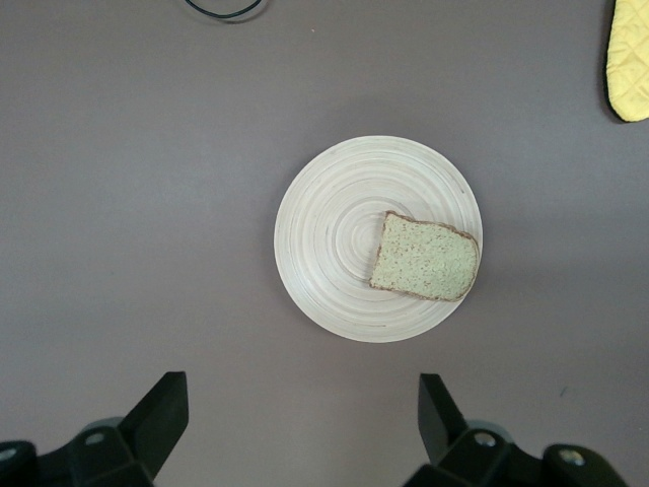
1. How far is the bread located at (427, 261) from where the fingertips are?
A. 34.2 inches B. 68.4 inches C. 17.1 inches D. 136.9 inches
C. 17.1 inches
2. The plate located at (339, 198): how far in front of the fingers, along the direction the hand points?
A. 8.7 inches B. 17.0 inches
B. 17.0 inches
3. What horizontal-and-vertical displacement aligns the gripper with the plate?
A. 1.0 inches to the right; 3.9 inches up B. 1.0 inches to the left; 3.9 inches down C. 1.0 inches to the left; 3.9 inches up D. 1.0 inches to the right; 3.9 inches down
A. 1.0 inches to the right; 3.9 inches up
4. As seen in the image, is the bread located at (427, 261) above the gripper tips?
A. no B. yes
B. yes
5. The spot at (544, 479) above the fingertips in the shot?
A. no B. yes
A. no
